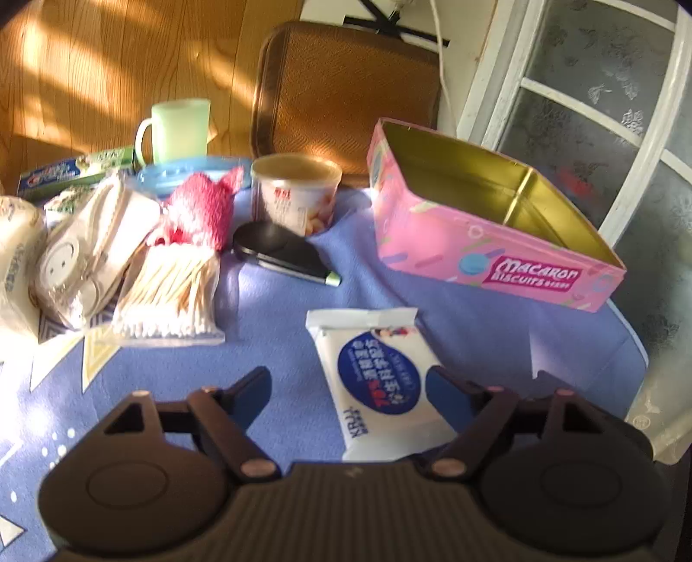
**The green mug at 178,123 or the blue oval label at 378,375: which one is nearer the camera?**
The blue oval label.

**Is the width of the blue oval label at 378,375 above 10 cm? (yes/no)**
No.

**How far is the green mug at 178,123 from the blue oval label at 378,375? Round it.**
0.37 m.

